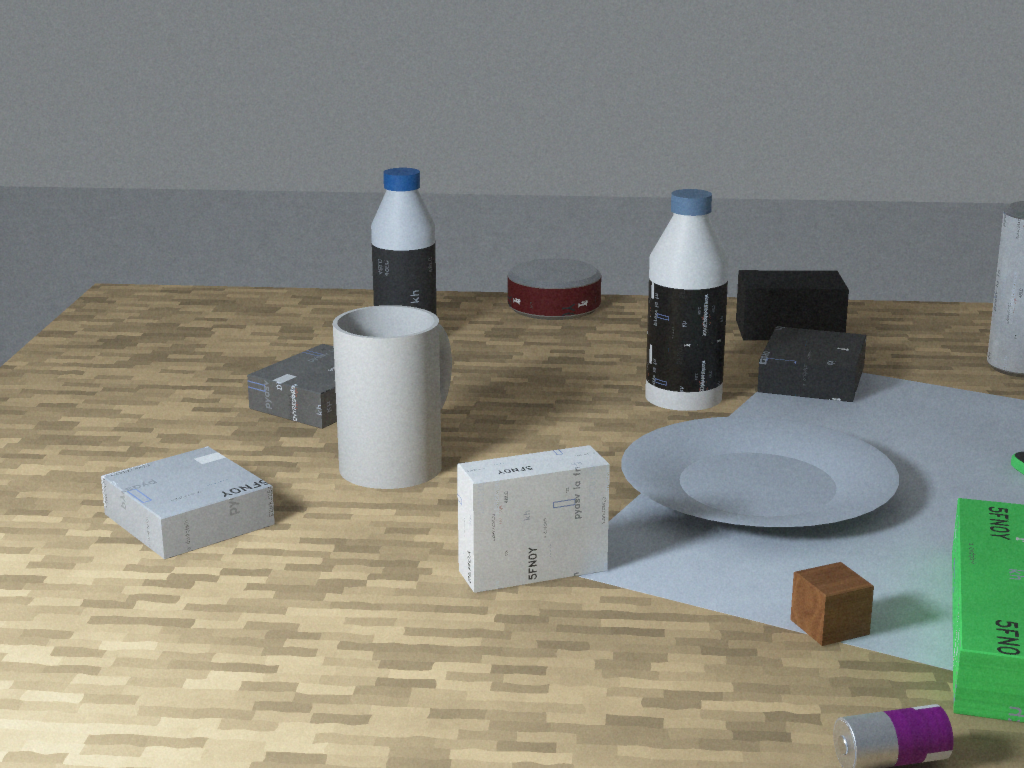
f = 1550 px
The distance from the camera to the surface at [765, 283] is one hundred thirty-three centimetres.
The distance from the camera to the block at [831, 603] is eighty-four centimetres.
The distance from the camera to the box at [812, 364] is one hundred nineteen centimetres.
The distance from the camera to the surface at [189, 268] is four hundred seventy-six centimetres.
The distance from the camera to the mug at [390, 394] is one hundred two centimetres.
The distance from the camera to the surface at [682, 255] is one hundred fourteen centimetres.
